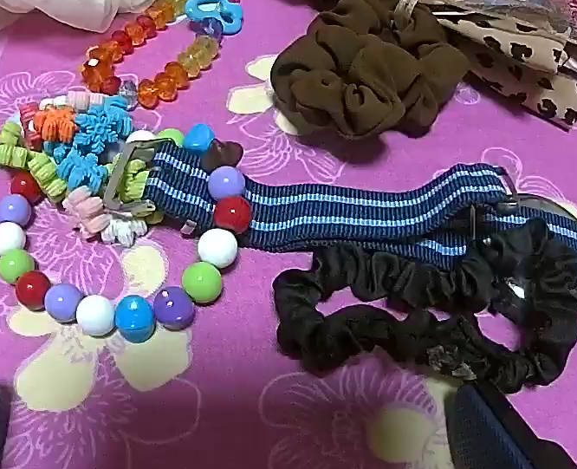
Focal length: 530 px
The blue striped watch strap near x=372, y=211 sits 0.14 meters from the camera.
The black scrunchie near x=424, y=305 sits 0.13 meters from the camera.
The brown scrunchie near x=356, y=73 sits 0.15 meters from the camera.
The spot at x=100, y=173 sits 0.13 meters from the camera.
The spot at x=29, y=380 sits 0.11 meters from the camera.
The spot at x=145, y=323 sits 0.12 meters from the camera.
